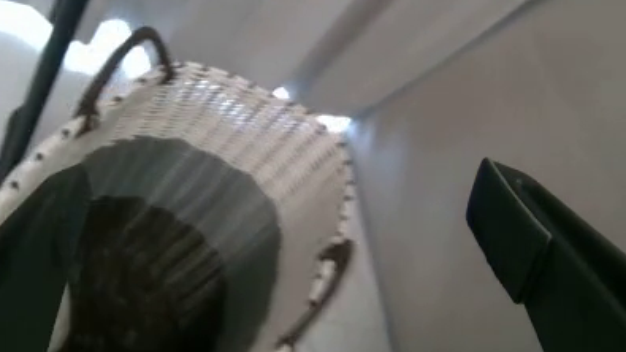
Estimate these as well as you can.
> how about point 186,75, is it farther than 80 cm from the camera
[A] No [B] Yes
[A]
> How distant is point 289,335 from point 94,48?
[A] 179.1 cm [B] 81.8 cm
[B]
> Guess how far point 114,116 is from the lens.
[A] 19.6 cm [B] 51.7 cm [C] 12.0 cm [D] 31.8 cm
[B]
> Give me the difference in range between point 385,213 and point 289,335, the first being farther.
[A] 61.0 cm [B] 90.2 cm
[B]
